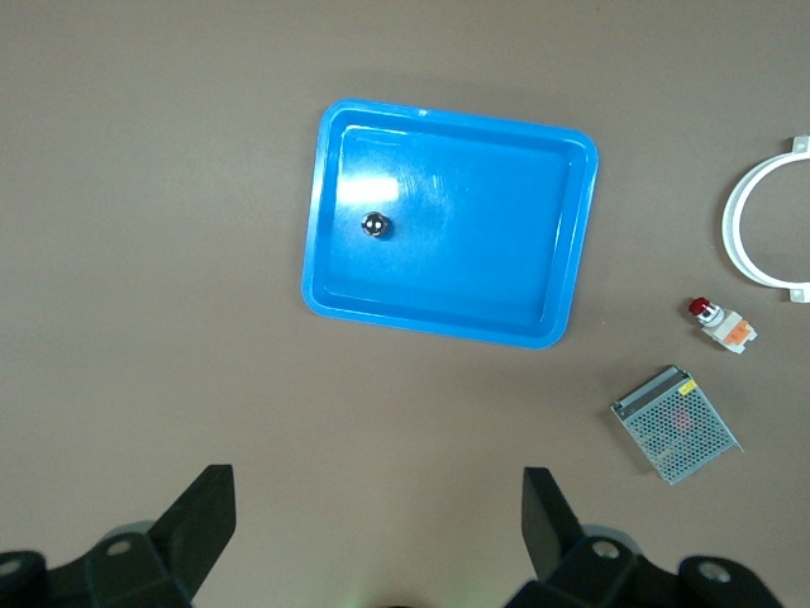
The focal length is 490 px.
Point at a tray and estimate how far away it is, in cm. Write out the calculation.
Location: (437, 322)
Edges: (311, 202), (583, 244)
Span in the image = sqrt((583 - 311)^2 + (244 - 202)^2) = 275 px
Real span: about 33.5 cm
Depth = focal length * real span / span in the image = 490 * 33.5 / 275 = 59.7 cm
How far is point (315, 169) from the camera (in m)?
0.596
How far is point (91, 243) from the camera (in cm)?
64.6
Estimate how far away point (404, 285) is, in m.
0.634
